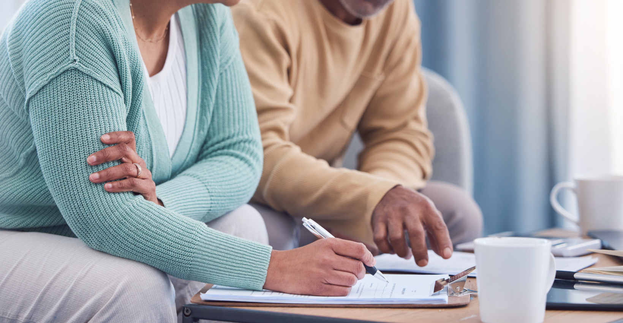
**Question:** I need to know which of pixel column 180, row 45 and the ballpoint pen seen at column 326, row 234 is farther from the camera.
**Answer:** pixel column 180, row 45

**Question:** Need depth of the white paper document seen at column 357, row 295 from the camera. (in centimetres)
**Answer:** 89.0 centimetres

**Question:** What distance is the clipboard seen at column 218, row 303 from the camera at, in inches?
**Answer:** 34.9 inches

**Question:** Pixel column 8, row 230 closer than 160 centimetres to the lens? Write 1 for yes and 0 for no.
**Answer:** 1

